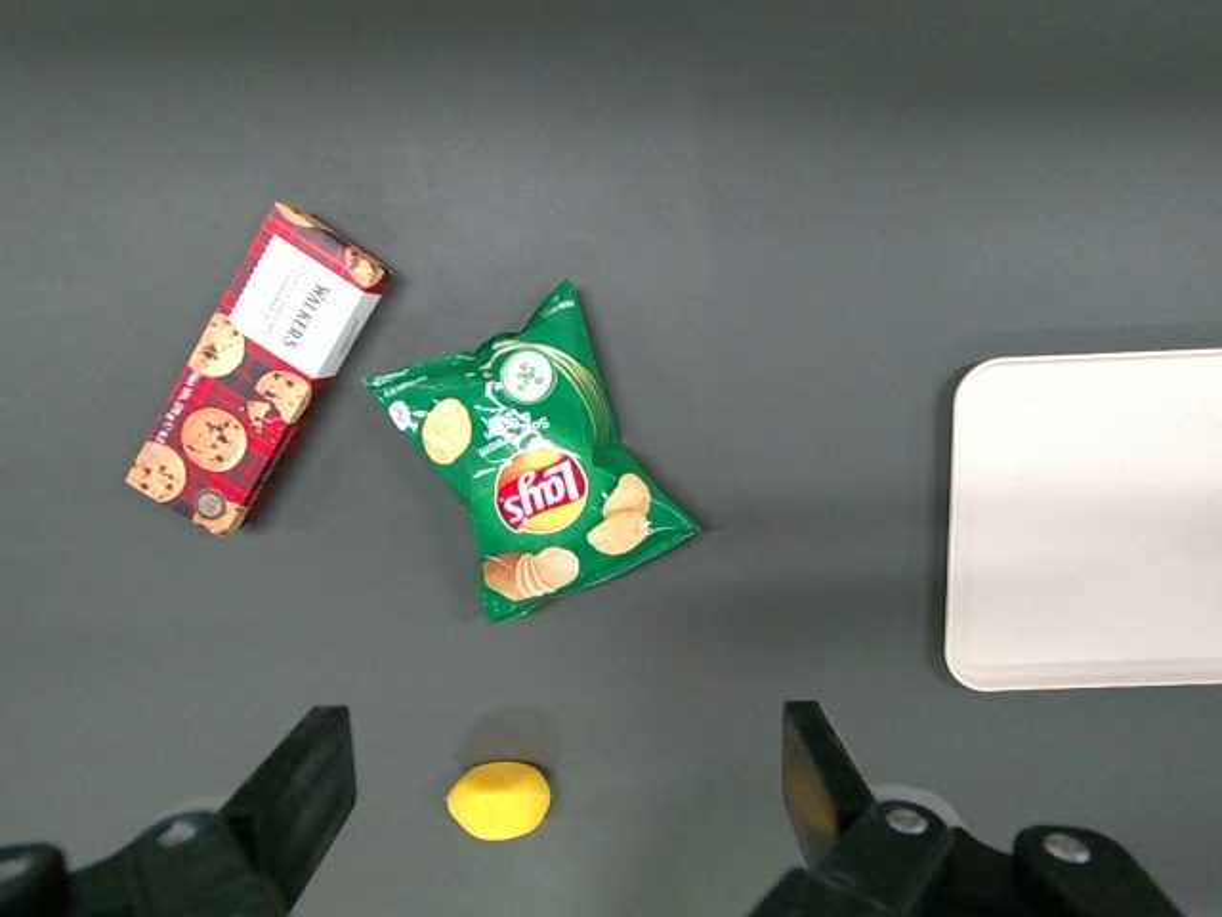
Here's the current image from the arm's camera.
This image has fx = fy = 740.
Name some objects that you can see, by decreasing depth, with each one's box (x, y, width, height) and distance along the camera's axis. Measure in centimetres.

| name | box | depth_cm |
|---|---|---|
| yellow lemon | [447, 760, 105, 81] | 55.5 |
| white tray | [945, 350, 277, 342] | 55.1 |
| green chip bag | [365, 281, 334, 340] | 49.1 |
| red cookie box | [126, 203, 265, 332] | 47.9 |

